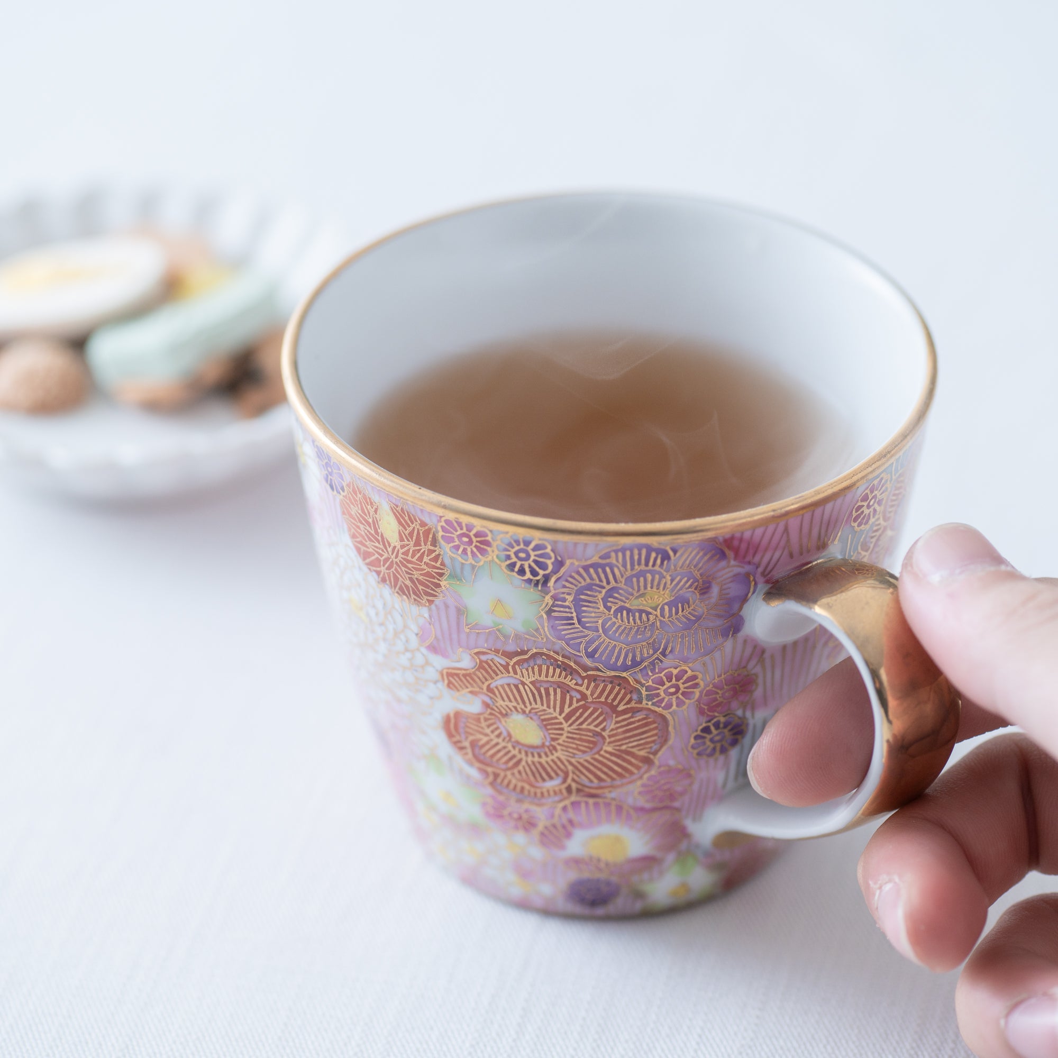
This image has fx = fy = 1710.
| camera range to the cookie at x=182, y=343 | 0.356 m. |
